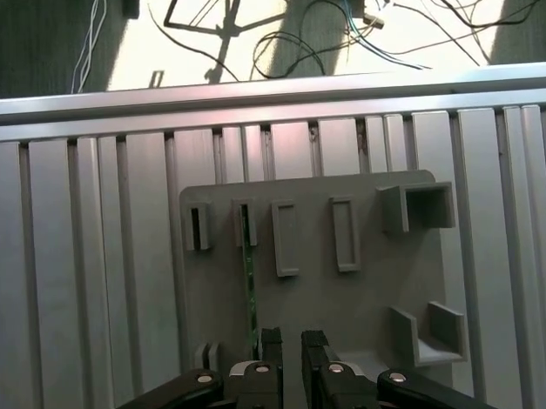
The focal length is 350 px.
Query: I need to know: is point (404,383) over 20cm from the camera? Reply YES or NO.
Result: NO
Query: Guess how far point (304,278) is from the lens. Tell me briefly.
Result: I'd estimate 27.3cm.
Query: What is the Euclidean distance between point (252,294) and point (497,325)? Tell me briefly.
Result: approx 20.4cm
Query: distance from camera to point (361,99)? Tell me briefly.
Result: Roughly 29.3cm from the viewpoint.
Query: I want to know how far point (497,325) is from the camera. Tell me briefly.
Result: 28.2cm or so.
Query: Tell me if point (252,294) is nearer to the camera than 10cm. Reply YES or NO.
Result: NO
